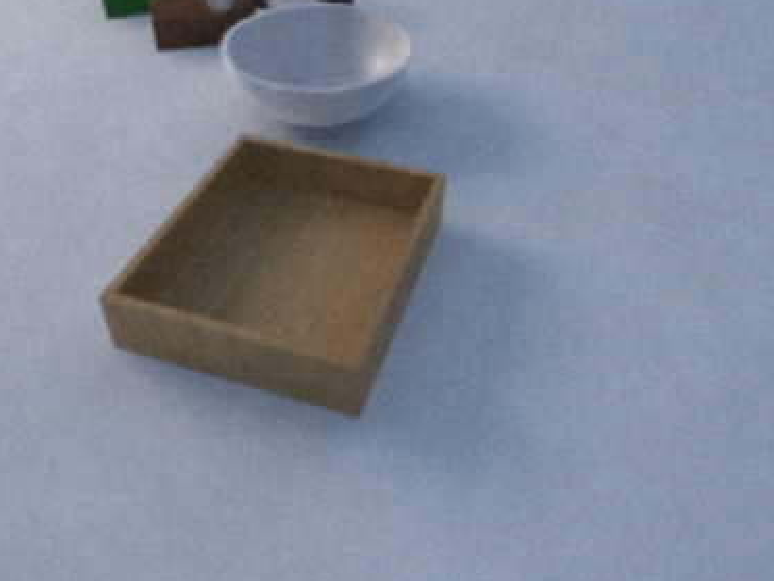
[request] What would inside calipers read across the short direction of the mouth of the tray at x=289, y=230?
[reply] Approximately 86 mm.
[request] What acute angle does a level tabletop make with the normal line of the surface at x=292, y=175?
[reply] Approximately 1°.
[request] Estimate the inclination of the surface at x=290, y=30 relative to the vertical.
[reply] Approximately 25°.
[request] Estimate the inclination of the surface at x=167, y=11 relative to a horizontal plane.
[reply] Approximately 2°.
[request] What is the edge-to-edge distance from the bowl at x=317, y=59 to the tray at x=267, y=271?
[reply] Approximately 28 mm.
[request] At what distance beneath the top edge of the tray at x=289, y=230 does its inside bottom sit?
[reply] Approximately 21 mm.
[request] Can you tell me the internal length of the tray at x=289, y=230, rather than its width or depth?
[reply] Approximately 101 mm.
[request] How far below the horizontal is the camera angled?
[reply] Approximately 44°.
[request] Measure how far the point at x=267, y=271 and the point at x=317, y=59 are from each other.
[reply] Approximately 169 mm.
